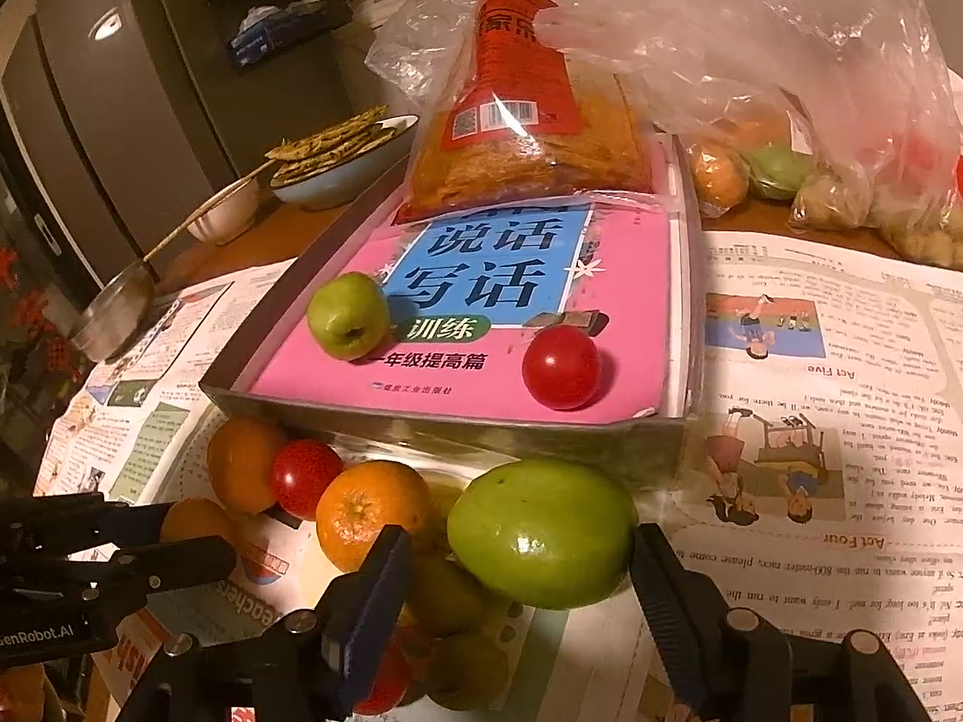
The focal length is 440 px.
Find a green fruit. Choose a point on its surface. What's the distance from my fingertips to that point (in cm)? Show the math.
Where the fingertips would meet: at (527, 539), depth ≈ 12.9 cm
Green fruit: at (542, 533), depth ≈ 10.8 cm
Ahead = object depth - fingertip depth = 10.8 - 12.9 = -2.1 cm
Right of the fingertips ≈ 0.3 cm
Down from the fingertips ≈ -0.8 cm
Distance = √(ahead² + right² + down²) = √((-2.1)² + 0.3² + (-0.8)²) = 2.3 cm
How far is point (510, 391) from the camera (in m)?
0.172
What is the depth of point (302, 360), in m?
0.217
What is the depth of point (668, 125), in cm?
24.2
